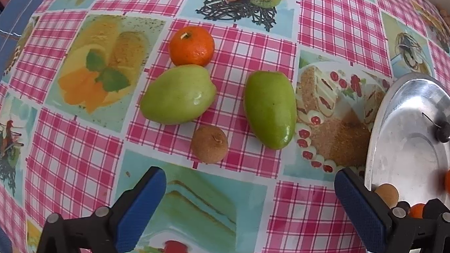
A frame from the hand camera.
Operator: Horizontally in the image, is the tangerine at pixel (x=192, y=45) on the left or the right of the green mango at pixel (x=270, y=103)?
Robot: Left.
Operator: Getting the kiwi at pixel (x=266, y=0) to the tangerine means moving it which way on screen, right or left?
Robot: Left.
Operator: Quick check: is the green mango more than 0.02 m wide? (Y/N)
Robot: Y.
Operator: Up or down in the image: which way must the tangerine move to reach the green mango?
Robot: Down.
Operator: Hey, in this wrist-cam shot, is the tangerine down or up from the kiwi?
Robot: Down.
Operator: To end up at the green mango, does the kiwi have to move farther from the camera or closer to it?
Robot: Closer.
